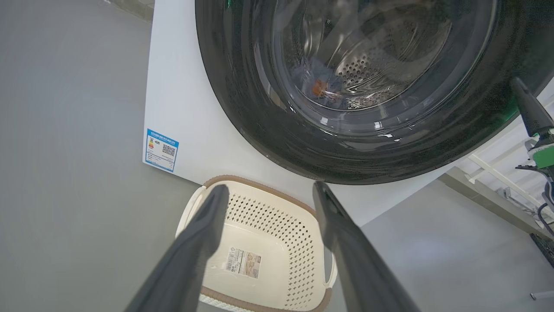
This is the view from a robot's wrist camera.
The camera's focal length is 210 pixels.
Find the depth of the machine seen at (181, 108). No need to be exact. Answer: 375 millimeters.
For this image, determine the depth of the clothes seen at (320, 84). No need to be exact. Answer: 459 millimeters.
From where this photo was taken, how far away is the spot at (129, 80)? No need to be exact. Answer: 630 millimeters.
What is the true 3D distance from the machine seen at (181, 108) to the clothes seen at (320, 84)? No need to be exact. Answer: 286 millimeters.
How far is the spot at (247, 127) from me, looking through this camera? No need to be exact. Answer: 348 millimeters.
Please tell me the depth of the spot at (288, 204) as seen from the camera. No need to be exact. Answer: 476 millimeters.
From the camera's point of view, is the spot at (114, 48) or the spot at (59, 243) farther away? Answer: The spot at (114, 48).
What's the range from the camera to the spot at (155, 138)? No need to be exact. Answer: 431 millimeters.
